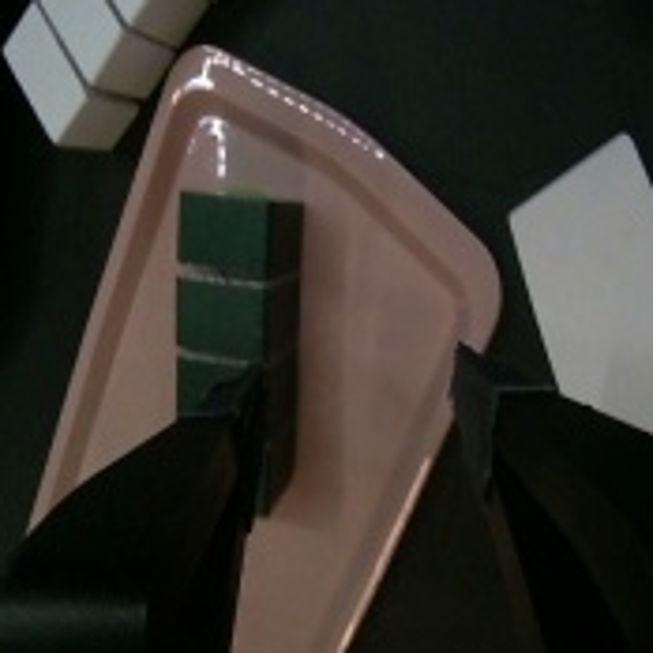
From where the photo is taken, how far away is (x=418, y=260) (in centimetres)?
21.4

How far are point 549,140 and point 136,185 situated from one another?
156 millimetres

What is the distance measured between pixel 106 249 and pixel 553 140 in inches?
7.26

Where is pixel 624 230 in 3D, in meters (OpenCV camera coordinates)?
(0.099, -0.024, 0.194)

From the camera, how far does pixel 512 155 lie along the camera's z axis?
0.656 feet

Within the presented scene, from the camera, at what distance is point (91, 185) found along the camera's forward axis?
0.843 feet

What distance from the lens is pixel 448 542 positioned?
23.0cm

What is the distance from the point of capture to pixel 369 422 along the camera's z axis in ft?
0.753

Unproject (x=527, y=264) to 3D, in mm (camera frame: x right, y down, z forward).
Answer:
(70, -16, 205)

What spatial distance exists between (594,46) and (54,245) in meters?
0.228

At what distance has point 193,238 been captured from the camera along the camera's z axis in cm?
19.8

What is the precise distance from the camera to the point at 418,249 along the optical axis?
0.212m

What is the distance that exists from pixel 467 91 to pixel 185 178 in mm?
112

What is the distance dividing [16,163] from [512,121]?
0.708 ft

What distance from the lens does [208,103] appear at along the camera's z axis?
0.225 meters

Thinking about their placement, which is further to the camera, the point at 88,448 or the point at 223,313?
the point at 88,448

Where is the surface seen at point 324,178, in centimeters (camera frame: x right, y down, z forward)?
(-0.1, -4.2, 22.0)

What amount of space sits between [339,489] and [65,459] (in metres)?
0.128

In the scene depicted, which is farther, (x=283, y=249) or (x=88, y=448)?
(x=88, y=448)

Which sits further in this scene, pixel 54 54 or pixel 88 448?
pixel 88 448

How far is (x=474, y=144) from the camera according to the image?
203 mm
